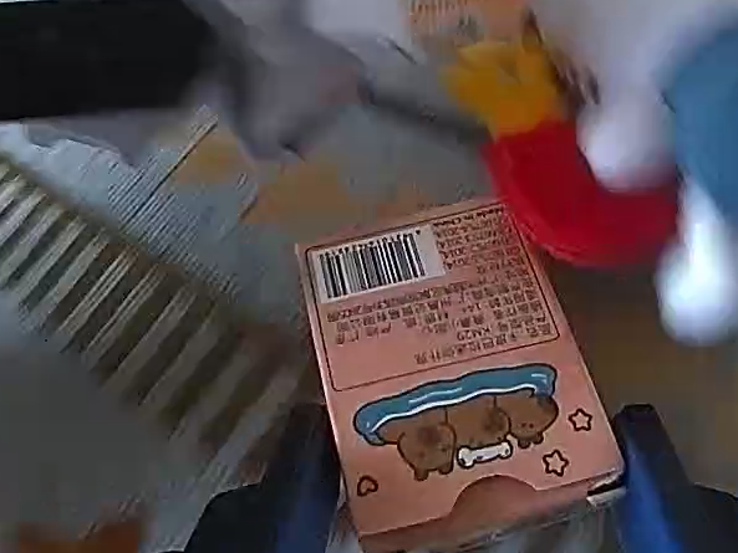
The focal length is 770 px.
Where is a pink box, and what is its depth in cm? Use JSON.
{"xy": [457, 368], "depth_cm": 11.1}
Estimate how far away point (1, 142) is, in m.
0.185
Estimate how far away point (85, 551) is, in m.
0.120
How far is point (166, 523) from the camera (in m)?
0.122
